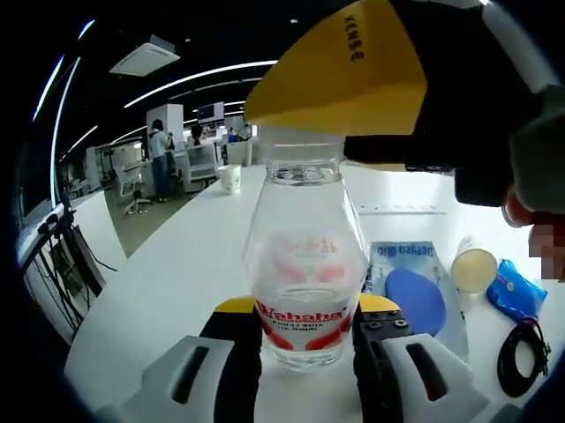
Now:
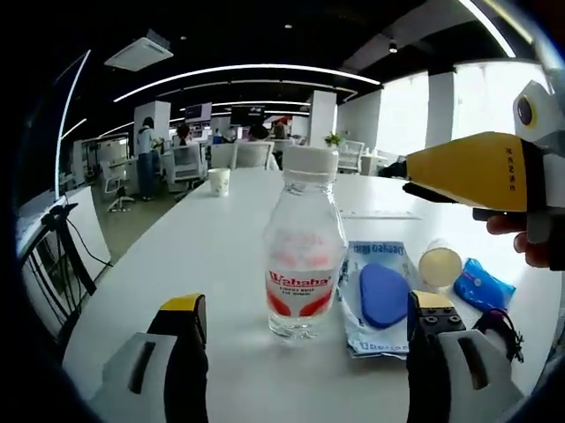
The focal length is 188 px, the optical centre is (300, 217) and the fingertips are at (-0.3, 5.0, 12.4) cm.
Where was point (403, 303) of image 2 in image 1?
[435, 316]
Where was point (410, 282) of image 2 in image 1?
[442, 289]
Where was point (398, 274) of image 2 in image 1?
[428, 280]
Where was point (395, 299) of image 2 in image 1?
[427, 309]
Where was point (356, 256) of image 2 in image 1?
[380, 259]
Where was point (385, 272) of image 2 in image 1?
[413, 278]
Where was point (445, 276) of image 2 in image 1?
[479, 280]
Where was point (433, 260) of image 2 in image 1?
[467, 263]
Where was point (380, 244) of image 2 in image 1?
[408, 245]
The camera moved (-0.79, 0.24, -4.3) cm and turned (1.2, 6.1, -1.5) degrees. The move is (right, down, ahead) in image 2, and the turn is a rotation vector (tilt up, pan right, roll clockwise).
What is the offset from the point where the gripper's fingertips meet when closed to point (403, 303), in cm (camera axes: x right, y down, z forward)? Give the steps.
Same point in image 1: (435, 316)
Lens distortion: too large to triangulate
Depth ≈ 19.2 cm
Right of the camera ≈ 13.1 cm
Down from the camera ≈ 10.8 cm
From the fingertips = (right, down, depth) - fingertips = (13.1, 10.8, 19.2) - (-0.3, 5.0, 12.4) = (13.4, 5.8, 6.8) cm
If I closed now, would that point be between the fingertips? no
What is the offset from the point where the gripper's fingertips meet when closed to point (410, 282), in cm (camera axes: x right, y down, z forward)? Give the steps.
Same point in image 1: (442, 289)
Lens distortion: too large to triangulate
Depth ≈ 22.8 cm
Right of the camera ≈ 16.2 cm
Down from the camera ≈ 9.5 cm
From the fingertips = (right, down, depth) - fingertips = (16.2, 9.5, 22.8) - (-0.3, 5.0, 12.4) = (16.5, 4.5, 10.4) cm
If I closed now, would that point be between the fingertips? no
